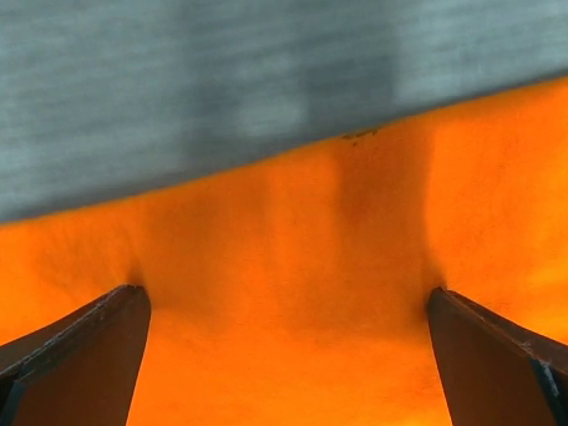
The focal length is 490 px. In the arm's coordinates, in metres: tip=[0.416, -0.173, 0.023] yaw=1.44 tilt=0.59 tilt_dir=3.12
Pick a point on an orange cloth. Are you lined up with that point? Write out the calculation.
Orange cloth: at (288, 409)
Going straight down, the gripper lands at: (288, 296)
Error right in the picture ≈ 0.000 m
Error up in the picture ≈ -0.040 m
Picture right, in the arm's axes = (cos(yaw), sin(yaw)) = (cos(1.44), sin(1.44)) = (0.130, 0.991)
Picture up, in the arm's axes = (-sin(yaw), cos(yaw)) = (-0.991, 0.130)
Move = error right × picture right + error up × picture up = 0.000 × (0.130, 0.991) + (-0.040) × (-0.991, 0.130) = (0.040, -0.005) m
Goal = tip + move = (0.416, -0.173) + (0.040, -0.005) = (0.456, -0.178) m
Length of the move = √(0.040² + (-0.005)²) = 0.040 m
Lined up (within 0.02 m)? 0.040 ≥ 0.02, so no
